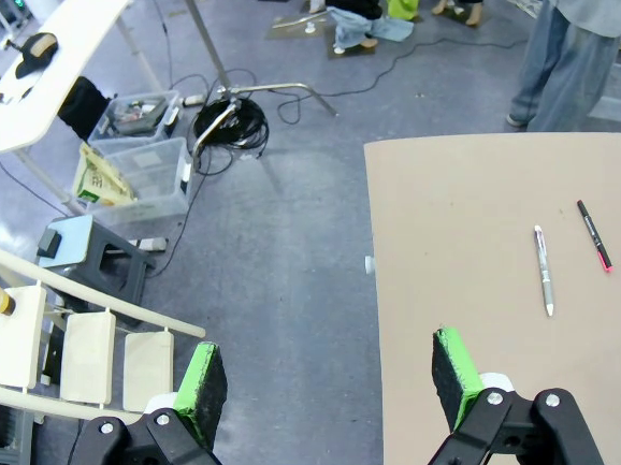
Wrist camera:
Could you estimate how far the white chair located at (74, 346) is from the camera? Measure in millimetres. 1119
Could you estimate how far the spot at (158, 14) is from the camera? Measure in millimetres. 3039
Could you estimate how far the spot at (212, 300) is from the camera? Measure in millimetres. 1577
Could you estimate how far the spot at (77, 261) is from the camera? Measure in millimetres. 1225
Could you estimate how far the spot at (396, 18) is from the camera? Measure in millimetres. 2273
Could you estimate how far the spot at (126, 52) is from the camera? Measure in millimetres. 2811
